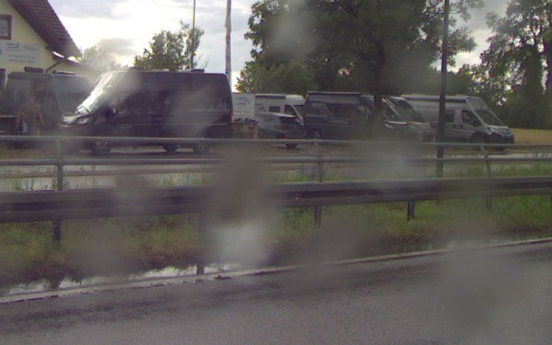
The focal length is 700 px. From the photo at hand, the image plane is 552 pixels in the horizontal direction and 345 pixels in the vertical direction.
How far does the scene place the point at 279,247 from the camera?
867 centimetres

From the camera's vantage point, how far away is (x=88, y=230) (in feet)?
28.4

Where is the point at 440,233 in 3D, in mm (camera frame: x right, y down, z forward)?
(2252, 815, 10751)

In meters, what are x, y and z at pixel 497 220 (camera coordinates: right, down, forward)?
(3.28, 0.68, 11.72)

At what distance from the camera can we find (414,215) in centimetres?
1116

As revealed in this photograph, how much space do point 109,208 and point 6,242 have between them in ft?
3.83

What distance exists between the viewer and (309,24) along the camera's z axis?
28746 mm

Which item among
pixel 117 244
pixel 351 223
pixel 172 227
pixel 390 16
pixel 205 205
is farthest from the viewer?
pixel 390 16

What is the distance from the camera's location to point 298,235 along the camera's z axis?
9.09m

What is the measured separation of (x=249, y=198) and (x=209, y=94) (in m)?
17.0

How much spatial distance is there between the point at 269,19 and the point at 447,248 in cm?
2072

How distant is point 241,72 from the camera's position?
2321 inches

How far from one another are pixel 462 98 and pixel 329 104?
755 centimetres

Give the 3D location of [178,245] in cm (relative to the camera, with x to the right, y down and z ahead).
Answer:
(-111, 79, 798)

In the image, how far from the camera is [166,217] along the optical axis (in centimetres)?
971

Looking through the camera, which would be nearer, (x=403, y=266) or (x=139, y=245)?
(x=139, y=245)

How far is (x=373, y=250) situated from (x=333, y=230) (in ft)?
2.66

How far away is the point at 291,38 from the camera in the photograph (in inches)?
1173

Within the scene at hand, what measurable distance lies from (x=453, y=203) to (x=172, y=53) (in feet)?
178

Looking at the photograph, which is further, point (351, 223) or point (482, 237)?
point (482, 237)

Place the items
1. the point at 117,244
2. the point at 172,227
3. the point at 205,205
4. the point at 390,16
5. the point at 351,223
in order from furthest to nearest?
the point at 390,16 > the point at 351,223 > the point at 172,227 > the point at 205,205 > the point at 117,244

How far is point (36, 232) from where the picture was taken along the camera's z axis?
25.6 feet

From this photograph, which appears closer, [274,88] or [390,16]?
[390,16]
